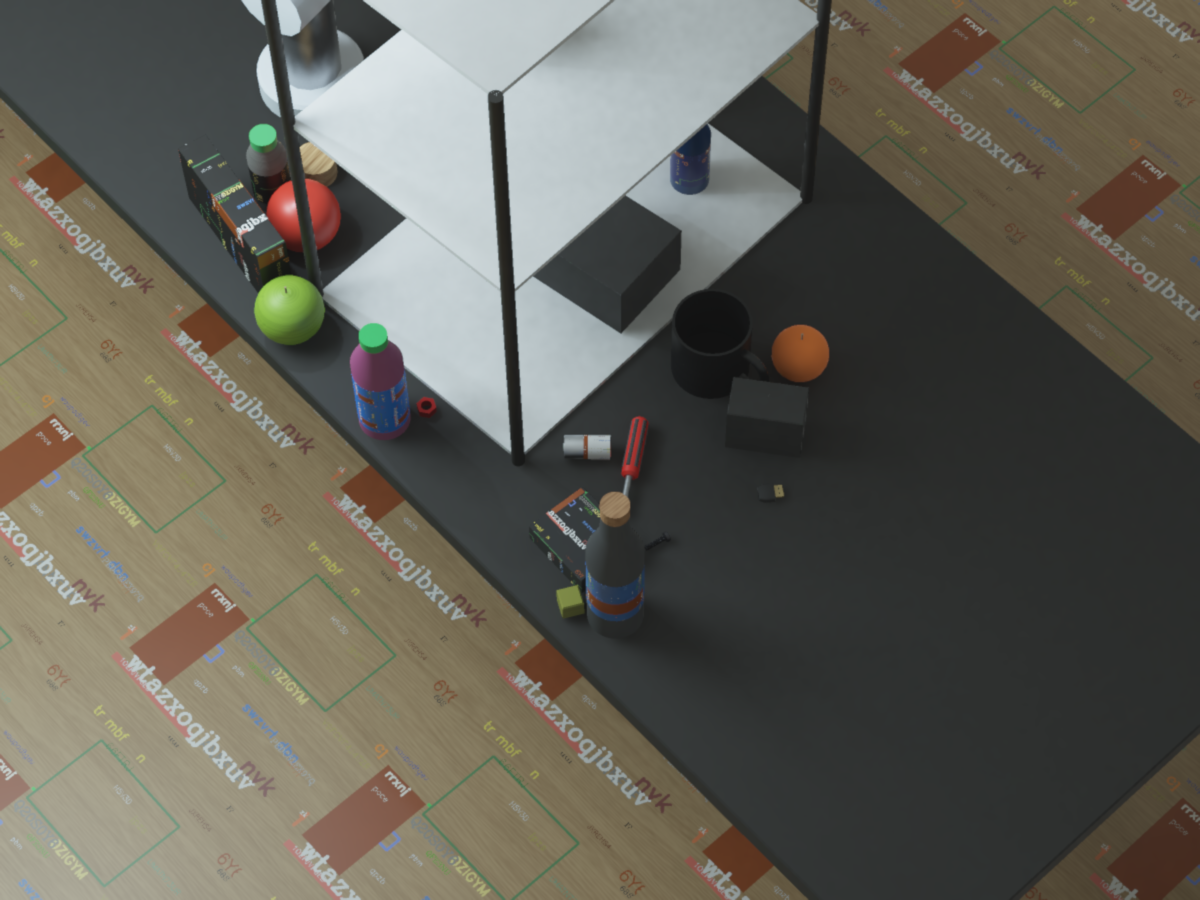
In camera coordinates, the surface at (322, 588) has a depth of 3.78 m.
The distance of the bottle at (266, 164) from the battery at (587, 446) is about 0.49 m.
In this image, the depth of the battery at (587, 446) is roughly 3.05 m.
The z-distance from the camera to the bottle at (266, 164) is 3.17 m.
